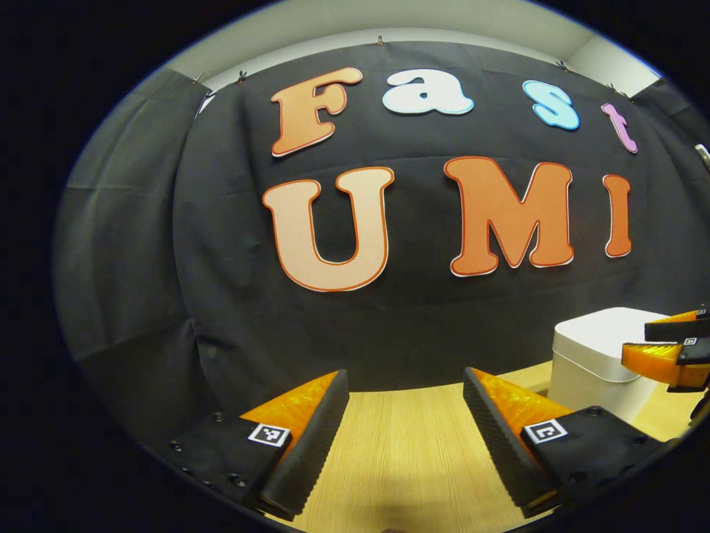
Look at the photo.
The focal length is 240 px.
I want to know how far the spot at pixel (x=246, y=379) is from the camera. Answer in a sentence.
The camera sees the spot at pixel (x=246, y=379) at a depth of 20.7 inches.
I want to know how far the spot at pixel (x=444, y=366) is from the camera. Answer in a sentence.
The camera sees the spot at pixel (x=444, y=366) at a depth of 21.2 inches.
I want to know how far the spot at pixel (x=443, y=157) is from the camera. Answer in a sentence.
The camera sees the spot at pixel (x=443, y=157) at a depth of 16.9 inches.
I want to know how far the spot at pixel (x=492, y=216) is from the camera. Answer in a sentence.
The camera sees the spot at pixel (x=492, y=216) at a depth of 17.5 inches.
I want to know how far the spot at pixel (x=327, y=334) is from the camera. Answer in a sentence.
The camera sees the spot at pixel (x=327, y=334) at a depth of 21.8 inches.
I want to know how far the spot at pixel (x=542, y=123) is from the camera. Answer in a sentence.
The camera sees the spot at pixel (x=542, y=123) at a depth of 13.9 inches.
